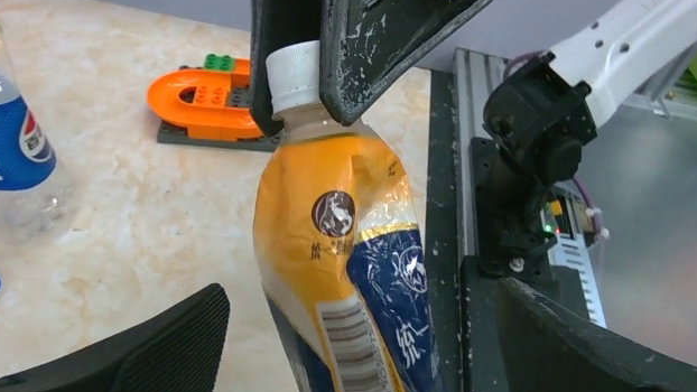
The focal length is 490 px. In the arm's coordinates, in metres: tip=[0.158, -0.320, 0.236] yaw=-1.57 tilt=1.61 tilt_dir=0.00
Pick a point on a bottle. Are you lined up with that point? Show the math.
Bottle: at (335, 227)
Going straight down, the gripper lands at: (361, 291)
Gap right in the image ≈ -0.010 m
Gap up in the image ≈ 0.005 m
Image right, in the arm's axes = (cos(yaw), sin(yaw)) = (cos(-1.57), sin(-1.57)) = (0.001, -1.000)
Image up, in the arm's axes = (-sin(yaw), cos(yaw)) = (1.000, 0.001)
Move = gap right × image right + gap up × image up = -0.010 × (0.001, -1.000) + 0.005 × (1.000, 0.001) = (0.005, 0.010) m
Goal = tip + move = (0.158, -0.320) + (0.005, 0.010) = (0.163, -0.310) m
Length of the move = √(0.005² + 0.010²) = 0.011 m
Lined up (within 0.02 m)? 0.011 < 0.02, so yes
